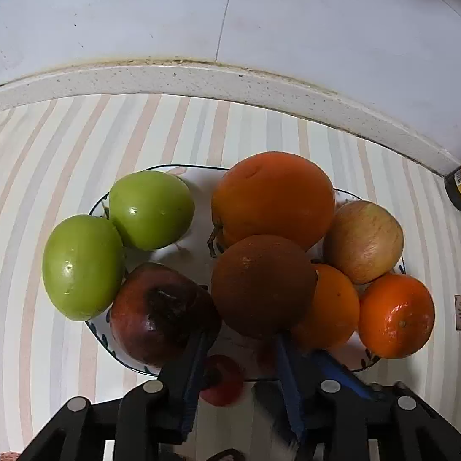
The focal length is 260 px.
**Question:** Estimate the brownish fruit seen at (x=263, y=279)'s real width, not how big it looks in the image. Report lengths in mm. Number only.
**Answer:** 51

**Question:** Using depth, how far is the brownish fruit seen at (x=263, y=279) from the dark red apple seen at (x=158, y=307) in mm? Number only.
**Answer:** 53

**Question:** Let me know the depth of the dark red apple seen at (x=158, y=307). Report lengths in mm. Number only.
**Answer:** 121

